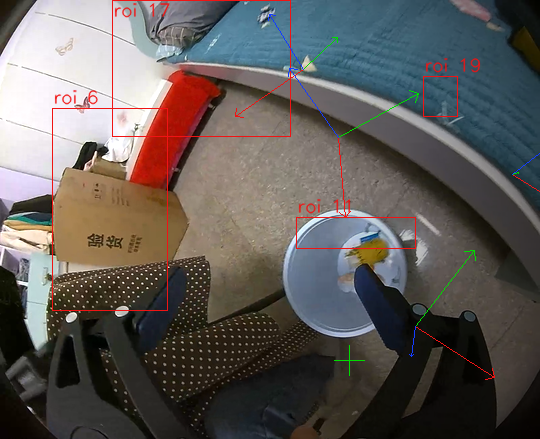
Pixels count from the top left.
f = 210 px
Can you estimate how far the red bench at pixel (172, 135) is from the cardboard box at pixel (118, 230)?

0.652m

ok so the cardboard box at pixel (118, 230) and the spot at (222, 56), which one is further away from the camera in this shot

the cardboard box at pixel (118, 230)

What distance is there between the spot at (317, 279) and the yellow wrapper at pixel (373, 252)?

0.163m

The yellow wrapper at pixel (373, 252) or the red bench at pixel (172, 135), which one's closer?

the yellow wrapper

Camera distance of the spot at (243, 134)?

0.990m

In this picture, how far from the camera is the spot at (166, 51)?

0.869m

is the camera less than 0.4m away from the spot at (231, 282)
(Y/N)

N

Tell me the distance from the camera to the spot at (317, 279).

0.503m

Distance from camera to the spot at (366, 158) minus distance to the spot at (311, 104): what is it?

0.194m

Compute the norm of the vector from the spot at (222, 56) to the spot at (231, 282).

0.879m

